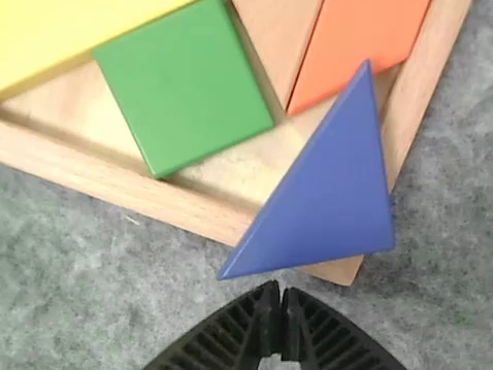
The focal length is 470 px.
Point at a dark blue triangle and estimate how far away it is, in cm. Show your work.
Location: (327, 189)
Edge pixels: (290, 167), (393, 237)
Size in the image = sqrt((393 - 290)^2 + (237 - 167)^2) = 125 px
Real size: about 3.2 cm
Distance = focal length * real size / size in the image = 470 * 3.2 / 125 = 12.0 cm
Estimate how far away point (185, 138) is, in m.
0.12
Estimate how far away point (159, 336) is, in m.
0.14
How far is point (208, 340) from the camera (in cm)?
10.0
